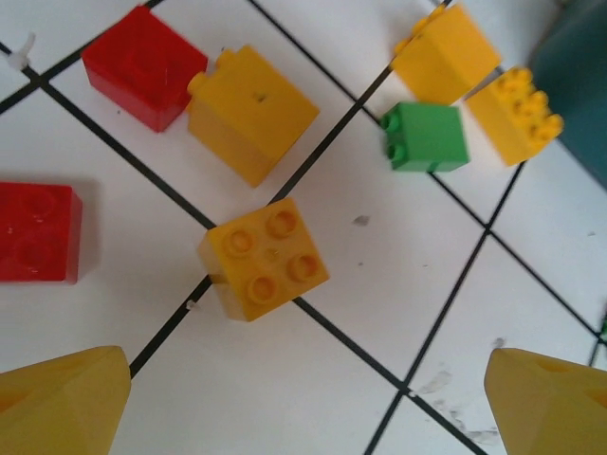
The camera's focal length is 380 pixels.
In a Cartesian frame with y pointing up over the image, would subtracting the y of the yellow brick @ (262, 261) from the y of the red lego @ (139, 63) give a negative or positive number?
positive

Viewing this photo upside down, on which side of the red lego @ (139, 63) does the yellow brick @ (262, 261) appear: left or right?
left

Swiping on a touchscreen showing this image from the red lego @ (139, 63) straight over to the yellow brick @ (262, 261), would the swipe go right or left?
right

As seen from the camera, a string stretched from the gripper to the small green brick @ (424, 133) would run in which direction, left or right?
right

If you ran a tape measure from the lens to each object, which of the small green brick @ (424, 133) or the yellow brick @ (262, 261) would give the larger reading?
the small green brick

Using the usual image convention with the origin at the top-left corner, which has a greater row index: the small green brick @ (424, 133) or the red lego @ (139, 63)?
the small green brick

